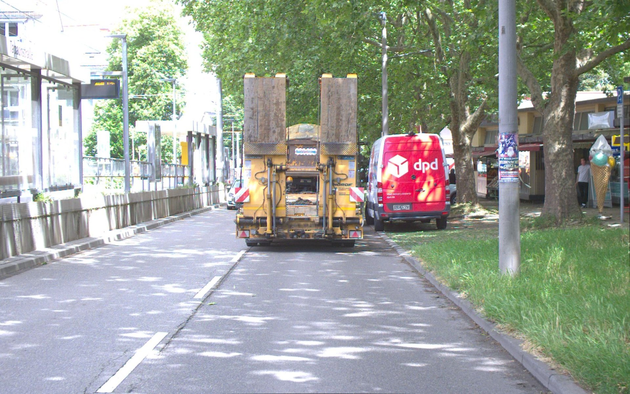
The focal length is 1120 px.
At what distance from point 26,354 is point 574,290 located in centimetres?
563

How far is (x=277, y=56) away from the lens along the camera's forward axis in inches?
1378

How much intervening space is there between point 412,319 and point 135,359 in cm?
377

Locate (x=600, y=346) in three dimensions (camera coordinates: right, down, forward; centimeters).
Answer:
(214, 114, 839)

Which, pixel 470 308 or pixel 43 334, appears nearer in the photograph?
pixel 43 334

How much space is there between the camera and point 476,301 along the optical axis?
42.3ft

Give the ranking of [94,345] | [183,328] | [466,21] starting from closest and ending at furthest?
[94,345] → [183,328] → [466,21]

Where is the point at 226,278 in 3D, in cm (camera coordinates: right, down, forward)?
(-130, 127, 1689)

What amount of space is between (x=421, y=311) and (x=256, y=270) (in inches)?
223

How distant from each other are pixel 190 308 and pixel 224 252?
921 centimetres

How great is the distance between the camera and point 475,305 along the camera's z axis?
40.0 ft

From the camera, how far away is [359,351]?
998 centimetres

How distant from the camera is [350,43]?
1458 inches

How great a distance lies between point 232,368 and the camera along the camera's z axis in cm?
906

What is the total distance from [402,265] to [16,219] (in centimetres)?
657

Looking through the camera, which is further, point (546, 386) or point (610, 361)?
point (546, 386)

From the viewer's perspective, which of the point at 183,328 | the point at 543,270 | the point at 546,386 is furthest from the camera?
the point at 543,270

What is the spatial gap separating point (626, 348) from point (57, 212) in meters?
14.2

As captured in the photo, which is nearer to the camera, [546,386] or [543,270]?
[546,386]

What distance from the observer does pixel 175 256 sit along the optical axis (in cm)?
2101

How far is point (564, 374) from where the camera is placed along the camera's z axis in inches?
323

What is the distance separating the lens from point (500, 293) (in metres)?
11.8

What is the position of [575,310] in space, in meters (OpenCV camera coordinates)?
(2.35, 1.04, 10.09)
